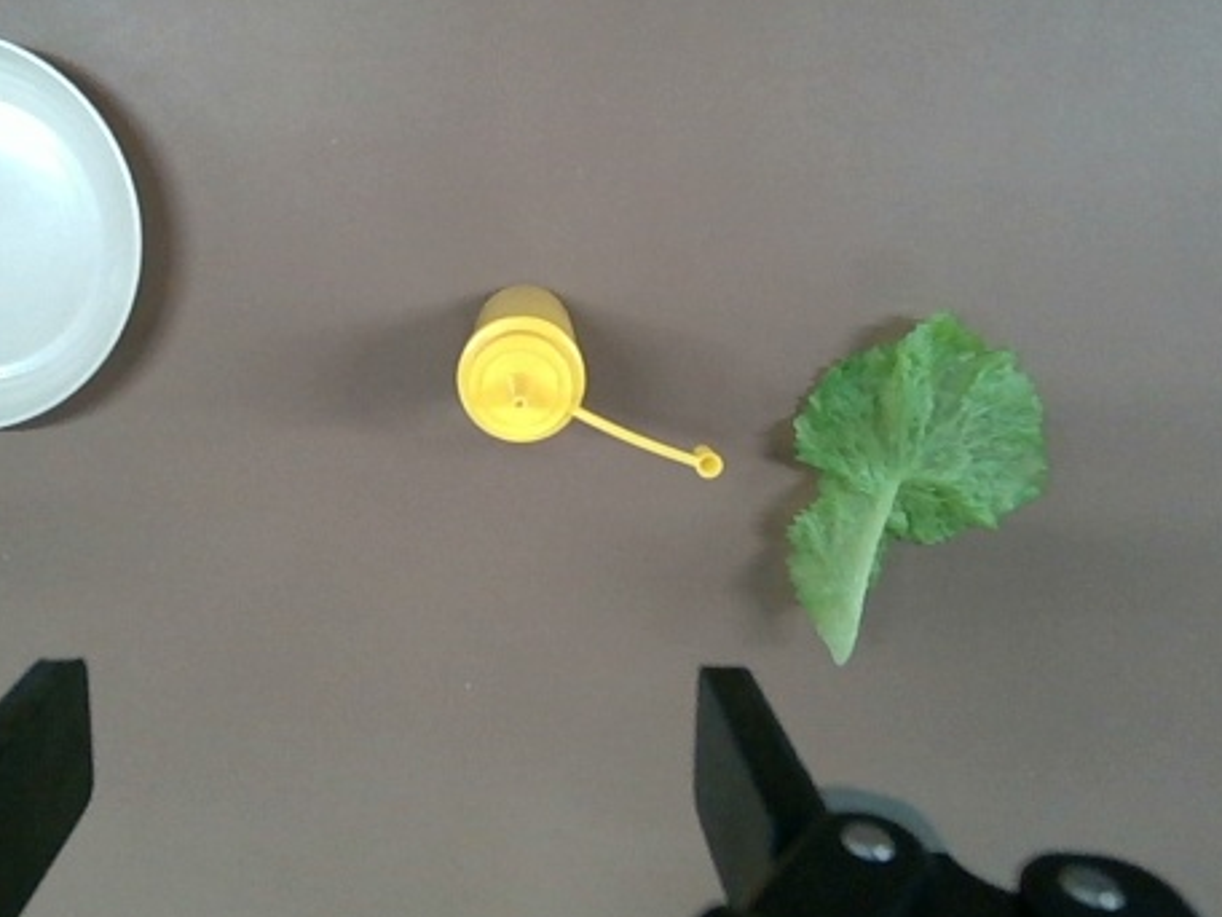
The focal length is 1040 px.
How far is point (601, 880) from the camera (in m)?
0.56
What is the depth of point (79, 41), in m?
0.52
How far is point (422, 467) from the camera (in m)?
0.54
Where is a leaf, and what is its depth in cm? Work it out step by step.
Position in the image: (912, 465)
Edge pixels: (788, 558), (1016, 359)
Size in the image = √((1016 - 788)² + (558 - 359)²) = 303 px
Physical size ≈ 14.6 cm
Distance from the camera = focal length · physical size / size in the image = 1040 · 14.6 / 303 = 50.1 cm
